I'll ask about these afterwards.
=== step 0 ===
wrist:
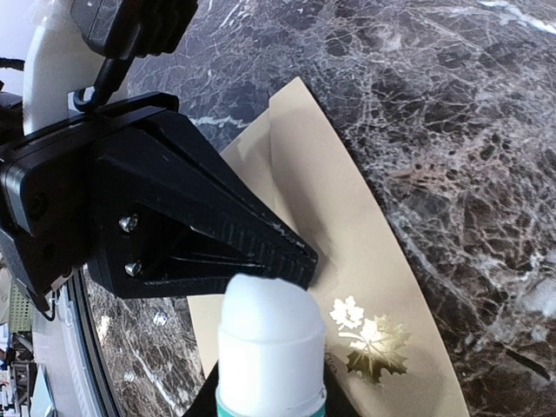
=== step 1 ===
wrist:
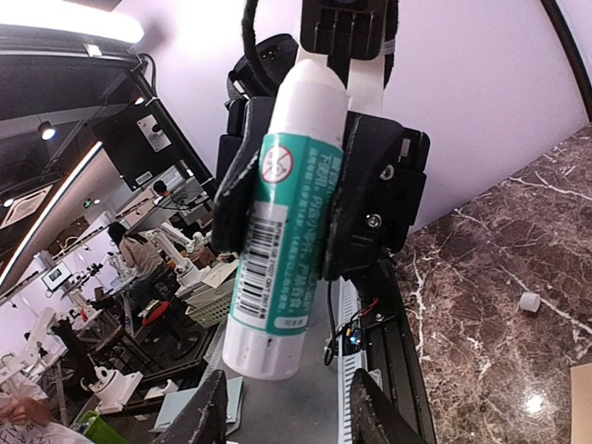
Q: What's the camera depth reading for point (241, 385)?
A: approximately 0.568 m
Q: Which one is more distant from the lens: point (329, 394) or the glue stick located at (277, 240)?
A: point (329, 394)
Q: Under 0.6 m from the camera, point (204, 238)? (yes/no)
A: no
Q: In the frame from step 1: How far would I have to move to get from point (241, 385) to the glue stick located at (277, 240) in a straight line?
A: approximately 0.590 m
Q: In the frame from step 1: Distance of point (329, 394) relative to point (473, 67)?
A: approximately 0.742 m
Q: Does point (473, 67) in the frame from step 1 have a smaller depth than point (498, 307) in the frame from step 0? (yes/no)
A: no
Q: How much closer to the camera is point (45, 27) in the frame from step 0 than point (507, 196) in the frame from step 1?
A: 0.508 m
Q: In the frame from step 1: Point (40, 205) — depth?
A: approximately 3.913 m
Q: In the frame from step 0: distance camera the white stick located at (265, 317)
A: approximately 0.048 m
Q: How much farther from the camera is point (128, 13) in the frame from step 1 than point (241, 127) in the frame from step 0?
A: 0.480 m
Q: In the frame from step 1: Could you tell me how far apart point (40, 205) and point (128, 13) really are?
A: approximately 4.760 m
